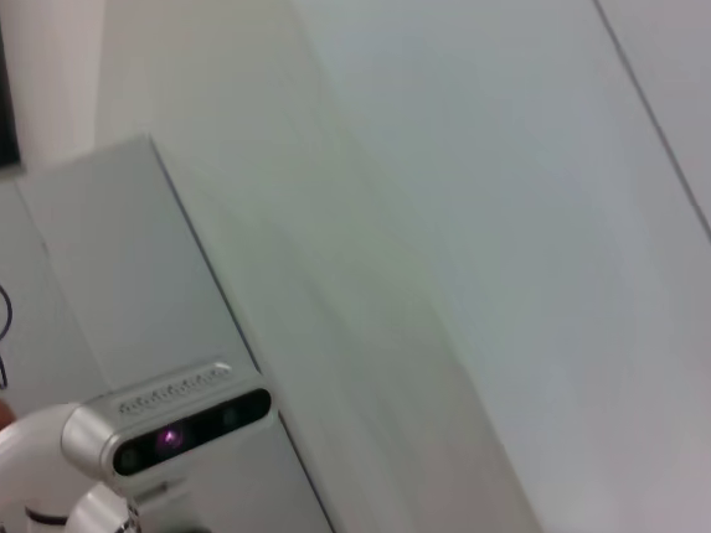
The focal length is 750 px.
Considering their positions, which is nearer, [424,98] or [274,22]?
[424,98]

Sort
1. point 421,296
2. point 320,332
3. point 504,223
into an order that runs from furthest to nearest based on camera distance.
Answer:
point 320,332 → point 421,296 → point 504,223

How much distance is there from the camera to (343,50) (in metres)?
0.77

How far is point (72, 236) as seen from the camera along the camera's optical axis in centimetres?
150.9

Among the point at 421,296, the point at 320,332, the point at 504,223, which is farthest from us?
the point at 320,332

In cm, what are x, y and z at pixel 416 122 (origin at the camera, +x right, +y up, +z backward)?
(5.8, 13.8, -71.7)

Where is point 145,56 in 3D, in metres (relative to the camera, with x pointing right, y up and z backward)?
(-0.406, 0.408, -1.465)

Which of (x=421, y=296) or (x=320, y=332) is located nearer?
(x=421, y=296)

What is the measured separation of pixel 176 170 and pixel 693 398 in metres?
1.21

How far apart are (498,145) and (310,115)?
46.3 cm

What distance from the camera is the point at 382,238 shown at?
102.3cm

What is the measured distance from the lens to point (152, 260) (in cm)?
155.0

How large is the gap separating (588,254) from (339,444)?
90.7 cm

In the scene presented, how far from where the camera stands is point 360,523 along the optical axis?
1.47 m

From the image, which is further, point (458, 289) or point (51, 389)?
point (51, 389)

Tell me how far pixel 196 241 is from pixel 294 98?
615mm

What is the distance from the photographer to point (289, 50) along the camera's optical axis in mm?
1023

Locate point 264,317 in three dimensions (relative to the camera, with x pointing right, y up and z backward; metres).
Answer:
(-0.178, -0.101, -1.475)

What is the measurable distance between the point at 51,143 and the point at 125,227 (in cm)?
97.8

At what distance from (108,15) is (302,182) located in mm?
702

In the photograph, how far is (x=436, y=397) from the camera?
107.1 cm

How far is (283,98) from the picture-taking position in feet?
3.58

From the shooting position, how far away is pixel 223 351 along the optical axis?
5.115 ft
